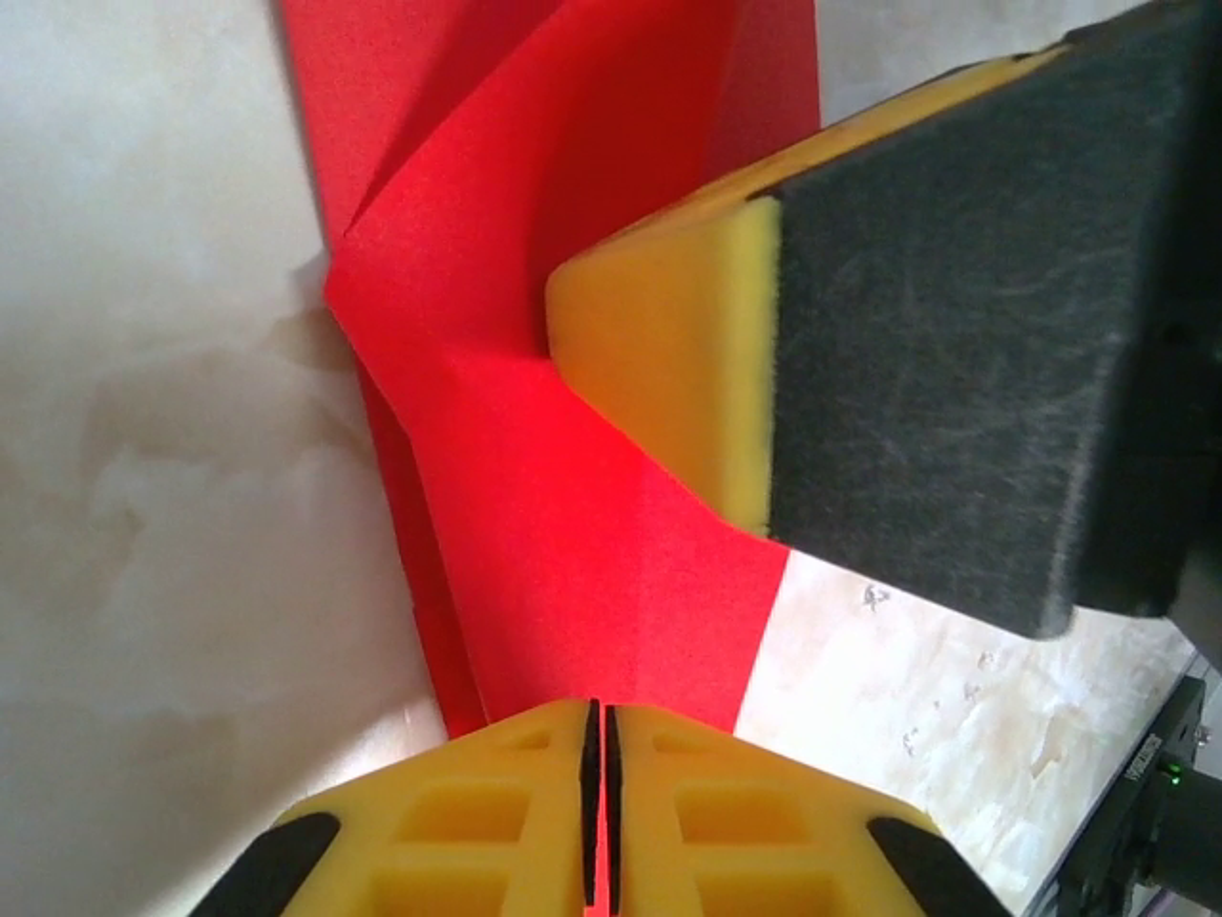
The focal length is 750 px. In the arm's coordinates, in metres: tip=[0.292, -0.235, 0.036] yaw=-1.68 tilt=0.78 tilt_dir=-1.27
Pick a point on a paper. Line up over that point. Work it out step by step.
Paper: pixel (575, 518)
Spot straight below the gripper: (504, 680)
Error right in the picture ≈ 0.013 m
Error up in the picture ≈ 0.023 m
Picture right, in the arm's axes = (cos(yaw), sin(yaw)) = (cos(-1.68), sin(-1.68)) = (-0.109, -0.994)
Picture up, in the arm's axes = (-sin(yaw), cos(yaw)) = (0.994, -0.109)
Move = error right × picture right + error up × picture up = 0.013 × (-0.109, -0.994) + 0.023 × (0.994, -0.109) = (0.021, -0.015) m
Goal = tip + move = (0.292, -0.235) + (0.021, -0.015) = (0.313, -0.250) m
Distance to move = √(0.021² + (-0.015)²) = 0.026 m
Already lined up (within 0.02 m)? 0.026 ≥ 0.02, so no
